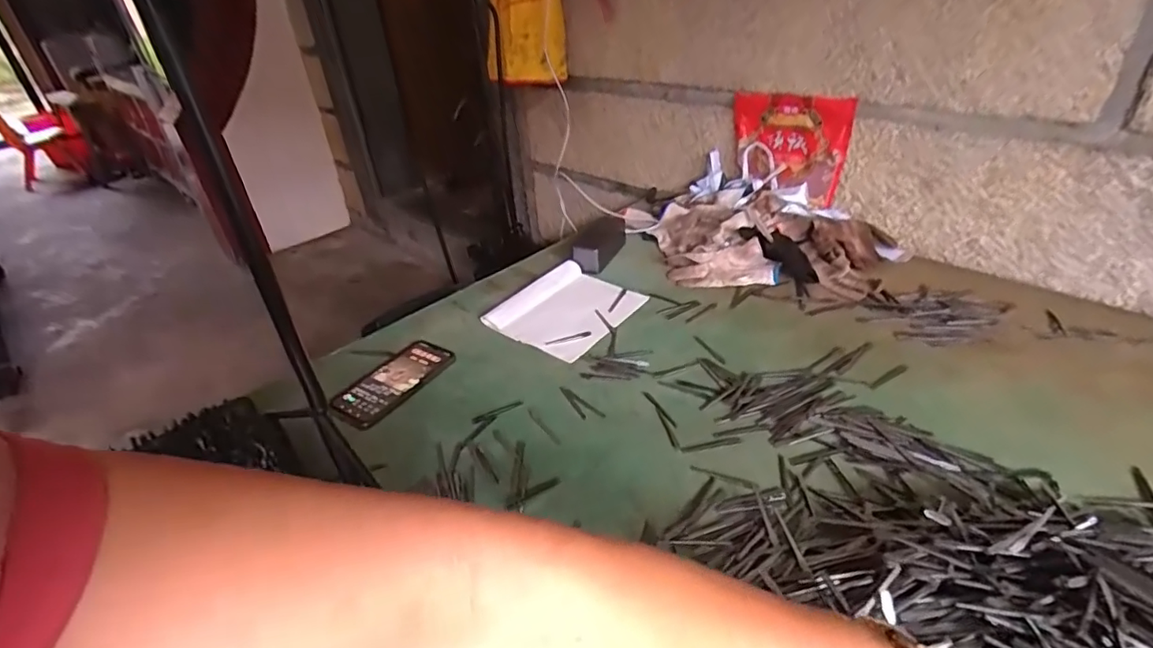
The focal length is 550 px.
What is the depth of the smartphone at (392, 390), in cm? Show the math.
Edges: (343, 421), (448, 349)
Real span parallel to the image plane ≈ 16.7 cm
Span in pixels = √((448 - 343)² + (421 - 349)²) = 127 px
Distance = focal length × real span / span in pixels = 550 × 16.7 / 127 = 72.3 cm
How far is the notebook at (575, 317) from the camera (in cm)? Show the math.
Edges: (481, 321), (649, 298)
Real span parallel to the image plane ≈ 25.9 cm
Span in pixels = √((649 - 481)² + (321 - 298)²) = 170 px
Distance = focal length × real span / span in pixels = 550 × 25.9 / 170 = 83.8 cm
